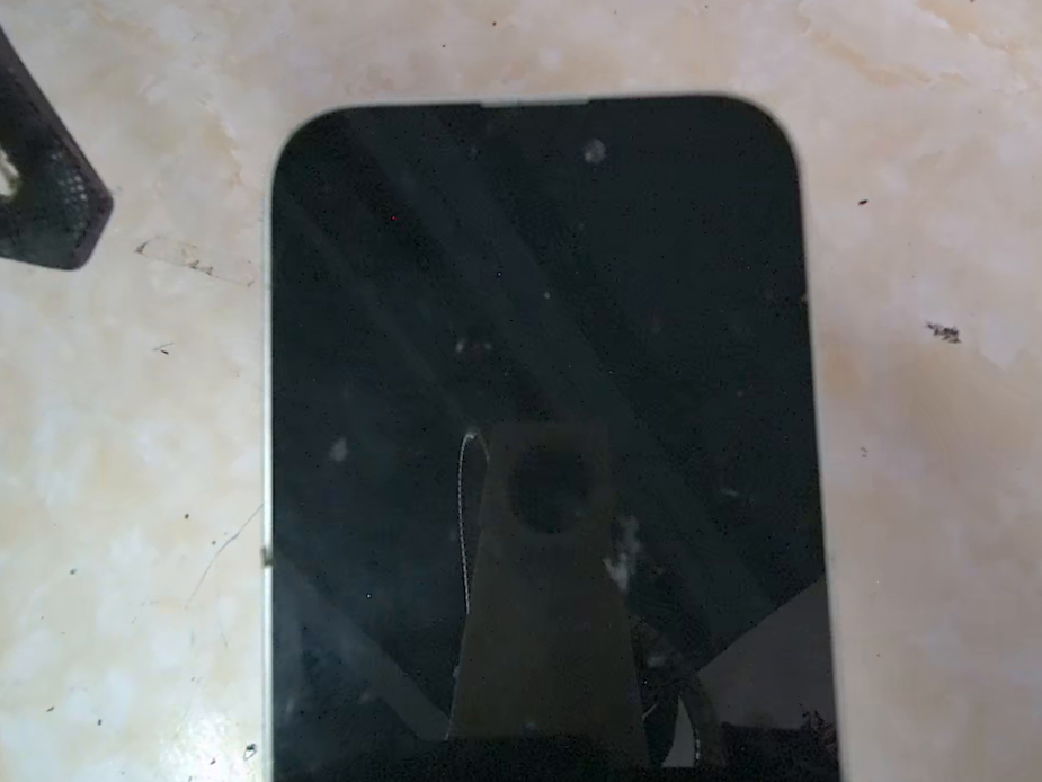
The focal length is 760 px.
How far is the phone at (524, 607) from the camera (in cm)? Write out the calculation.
Real span ≈ 6.9 cm
Edges: (270, 610), (825, 605)
Apparent span = √((825 - 270)² + (610 - 605)²) = 555 px
Depth = focal length × real span / apparent span = 760 × 6.9 / 555 = 9.4 cm
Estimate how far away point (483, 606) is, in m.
0.09
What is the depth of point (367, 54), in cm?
40.3
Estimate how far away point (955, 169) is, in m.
0.32
